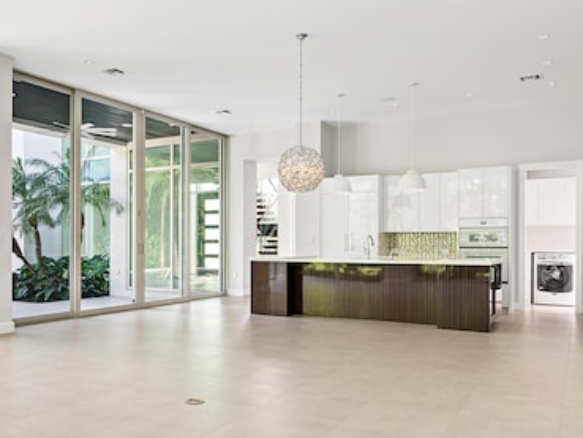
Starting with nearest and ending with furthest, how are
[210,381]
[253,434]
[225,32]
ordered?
[253,434] < [210,381] < [225,32]

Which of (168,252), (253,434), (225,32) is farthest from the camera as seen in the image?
(168,252)

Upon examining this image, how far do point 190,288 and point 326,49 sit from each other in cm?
574

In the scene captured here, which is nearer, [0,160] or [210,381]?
[210,381]

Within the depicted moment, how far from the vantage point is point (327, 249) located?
11117 mm

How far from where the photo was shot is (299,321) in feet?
26.7

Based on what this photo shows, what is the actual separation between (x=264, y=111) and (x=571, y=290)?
5.93m

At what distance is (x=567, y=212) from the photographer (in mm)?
10798

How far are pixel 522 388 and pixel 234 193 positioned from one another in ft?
27.5

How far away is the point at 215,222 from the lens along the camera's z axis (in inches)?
471

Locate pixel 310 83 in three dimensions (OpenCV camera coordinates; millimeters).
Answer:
(239, -1914, 8620)

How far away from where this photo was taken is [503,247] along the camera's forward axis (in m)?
9.99

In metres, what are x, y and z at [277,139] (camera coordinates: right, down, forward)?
(-0.32, -1.56, 11.94)

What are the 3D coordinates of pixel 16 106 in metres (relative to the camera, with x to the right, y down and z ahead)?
(-3.81, -1.56, 7.90)

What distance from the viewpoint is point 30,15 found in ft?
19.2

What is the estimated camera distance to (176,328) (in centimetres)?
738

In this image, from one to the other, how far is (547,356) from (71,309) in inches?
242

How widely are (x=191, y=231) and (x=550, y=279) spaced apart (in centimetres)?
640

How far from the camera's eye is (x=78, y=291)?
8336 millimetres

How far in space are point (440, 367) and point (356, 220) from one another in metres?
5.85

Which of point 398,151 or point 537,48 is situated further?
point 398,151

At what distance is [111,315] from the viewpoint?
340 inches

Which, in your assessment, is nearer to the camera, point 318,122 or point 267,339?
point 267,339
